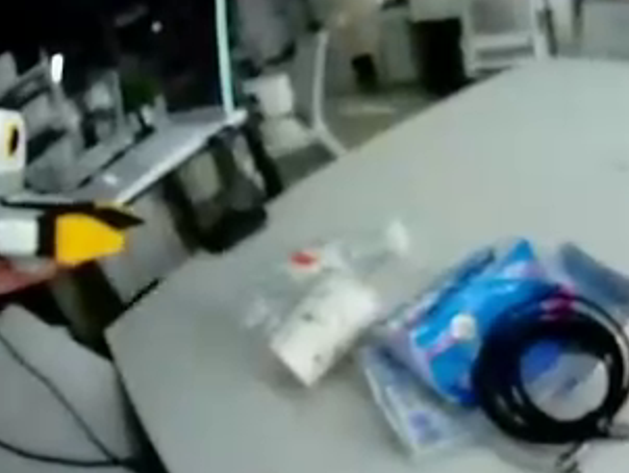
the blue plastic packet at x=457, y=332–the spot at x=263, y=15 distance	183.3 in
the blue plastic packet at x=457, y=332 depth	11.0 in
closest to lens, the spot at x=157, y=294 or the spot at x=263, y=15	the spot at x=157, y=294
the spot at x=448, y=336 camera depth	11.0 in
